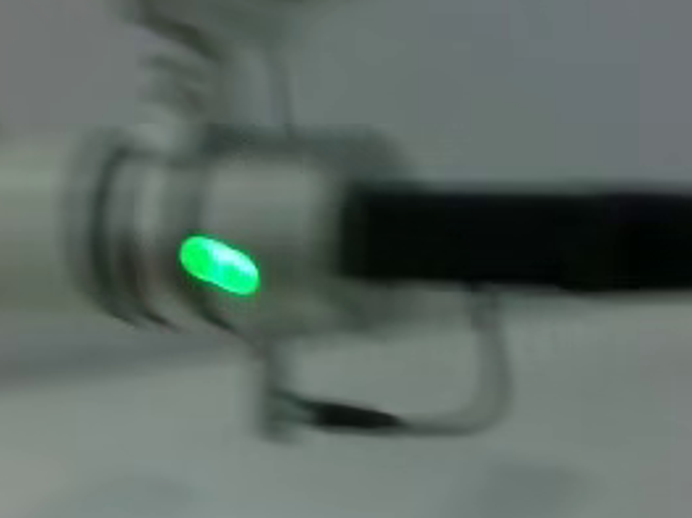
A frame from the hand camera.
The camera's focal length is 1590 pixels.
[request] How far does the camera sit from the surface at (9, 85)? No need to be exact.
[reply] Roughly 703 mm.
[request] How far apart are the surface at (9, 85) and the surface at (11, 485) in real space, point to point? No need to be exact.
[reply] Roughly 181 mm.
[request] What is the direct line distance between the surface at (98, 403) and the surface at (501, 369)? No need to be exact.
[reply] Roughly 180 mm.
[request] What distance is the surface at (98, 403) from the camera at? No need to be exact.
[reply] Roughly 702 mm.
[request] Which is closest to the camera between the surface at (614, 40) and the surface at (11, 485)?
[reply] The surface at (11, 485).
